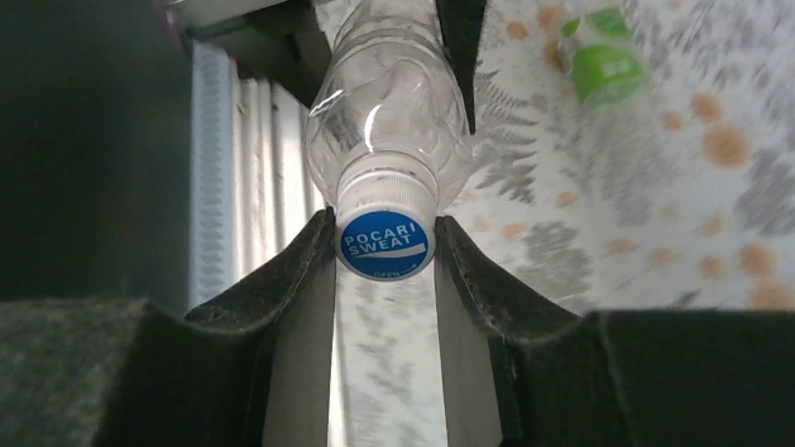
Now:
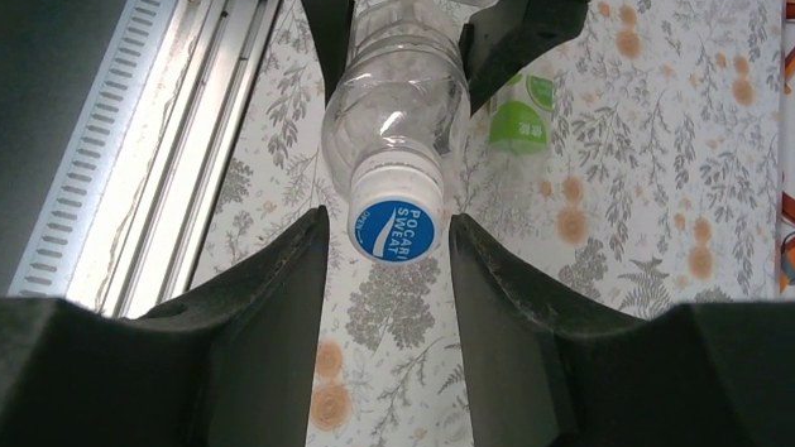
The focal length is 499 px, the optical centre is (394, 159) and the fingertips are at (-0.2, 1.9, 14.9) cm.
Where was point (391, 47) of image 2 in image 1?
[342, 58]
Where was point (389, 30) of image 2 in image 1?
[346, 41]
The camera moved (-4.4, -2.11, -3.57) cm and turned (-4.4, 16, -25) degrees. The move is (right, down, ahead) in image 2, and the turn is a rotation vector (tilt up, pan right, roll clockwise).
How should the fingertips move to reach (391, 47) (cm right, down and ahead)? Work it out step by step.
Same point in image 1: (342, 58)
Lens distortion: small
Corrected for the turn = (342, 58) rotated by (4.4, -16, 25) degrees = (257, -34)
Shift in x = 257 - 391 = -134 px
Pixels from centre = 257 - 394 = -137 px
Depth = (focal length · move right - pixels from centre · move ahead) / shift = (499 · (-4.4) - (-137) · (-3.57)) / (-134) = (-2195.6 - 489.09) / (-134) = -2684.69 / (-134) = 20.0 cm
Right of the camera = (x - centre x) · depth / focal length = (391 - 394) · 20.0 / 499 = -0.1 cm
Down from the camera = (y - centre y) · depth / focal length = (47 - 159) · 20.0 / 499 = -4.5 cm
From the fingertips = (right, down, depth) - fingertips = (-0.1, -4.5, 20.0) - (-0.2, 1.9, 14.9) = (0.1, -6.4, 5.1) cm
Between the fingers? no
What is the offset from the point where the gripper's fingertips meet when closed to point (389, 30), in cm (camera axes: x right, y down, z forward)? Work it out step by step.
Same point in image 1: (346, 41)
Lens distortion: small
Corrected for the turn = (346, 41) rotated by (4.4, -16, 25) degrees = (269, -48)
Shift in x = 269 - 389 = -120 px
Pixels from centre = 269 - 394 = -125 px
Depth = (focal length · move right - pixels from centre · move ahead) / shift = (499 · (-4.4) - (-125) · (-3.57)) / (-120) = (-2195.6 - 446.25) / (-120) = -2641.85 / (-120) = 22.0 cm
Right of the camera = (x - centre x) · depth / focal length = (389 - 394) · 22.0 / 499 = -0.2 cm
Down from the camera = (y - centre y) · depth / focal length = (30 - 159) · 22.0 / 499 = -5.7 cm
From the fingertips = (right, down, depth) - fingertips = (-0.2, -5.7, 22.0) - (-0.2, 1.9, 14.9) = (0.0, -7.6, 7.1) cm
Between the fingers? no
